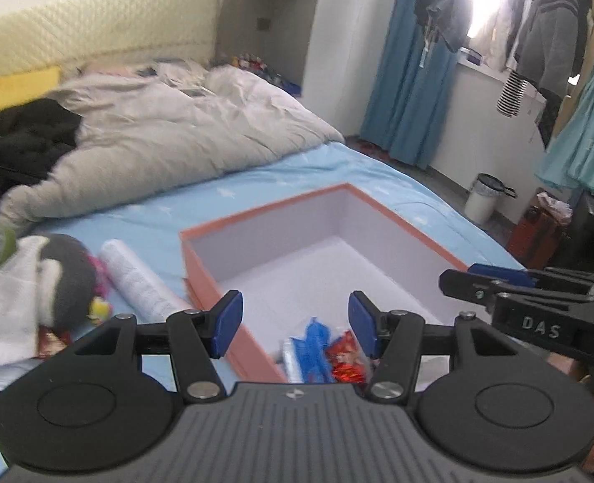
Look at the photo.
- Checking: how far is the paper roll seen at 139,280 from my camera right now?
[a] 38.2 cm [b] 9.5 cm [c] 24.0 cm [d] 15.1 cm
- a
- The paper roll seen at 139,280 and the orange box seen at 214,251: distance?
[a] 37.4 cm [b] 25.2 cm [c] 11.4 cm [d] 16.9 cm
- c
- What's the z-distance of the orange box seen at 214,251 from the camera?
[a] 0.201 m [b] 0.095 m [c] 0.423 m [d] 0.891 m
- c
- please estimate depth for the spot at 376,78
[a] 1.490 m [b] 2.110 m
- b
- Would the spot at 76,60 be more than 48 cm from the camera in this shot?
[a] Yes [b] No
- a
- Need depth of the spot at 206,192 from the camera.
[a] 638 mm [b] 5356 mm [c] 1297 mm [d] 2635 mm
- a
